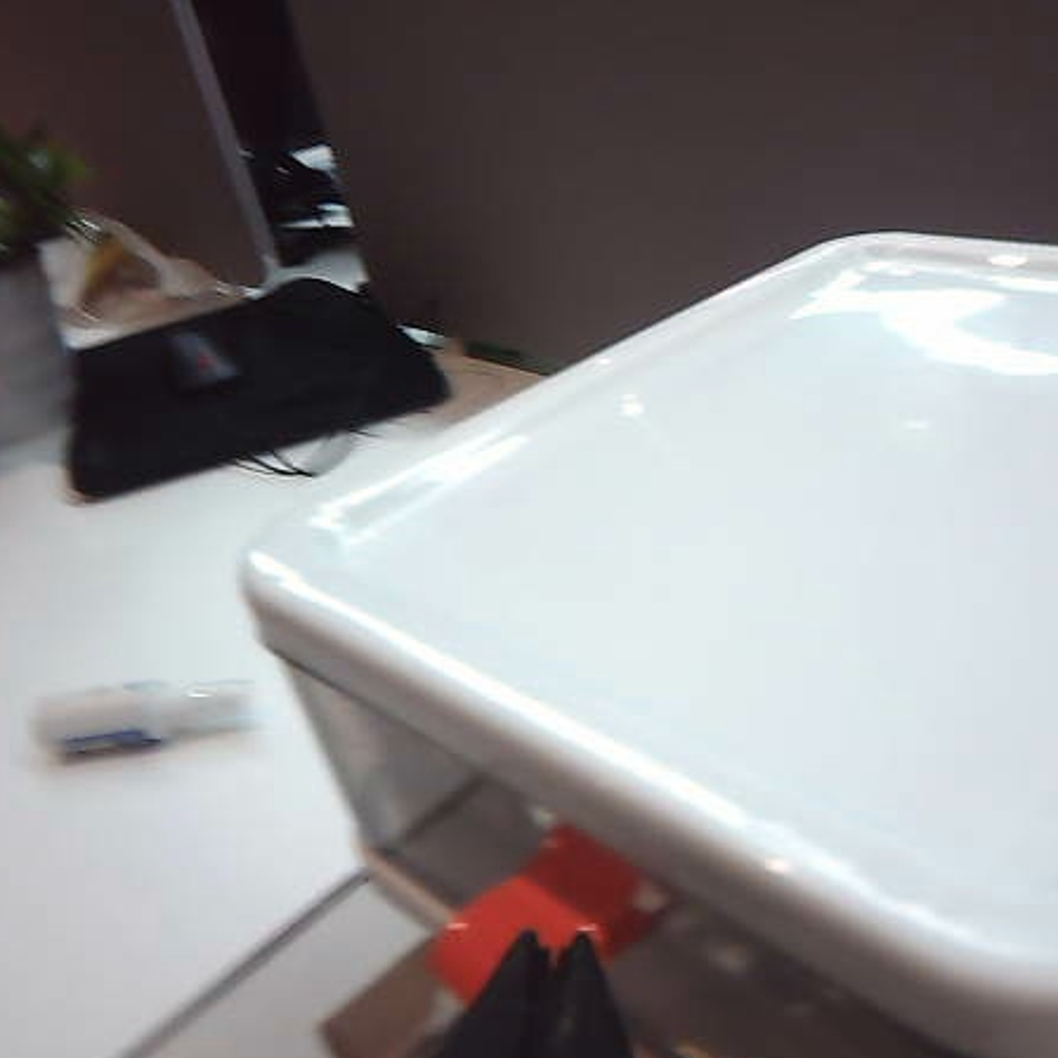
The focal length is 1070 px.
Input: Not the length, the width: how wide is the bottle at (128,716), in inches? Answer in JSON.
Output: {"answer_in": 1.2}
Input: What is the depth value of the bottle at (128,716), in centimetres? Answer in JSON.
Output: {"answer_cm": 52.5}
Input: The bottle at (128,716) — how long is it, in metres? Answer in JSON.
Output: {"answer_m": 0.102}
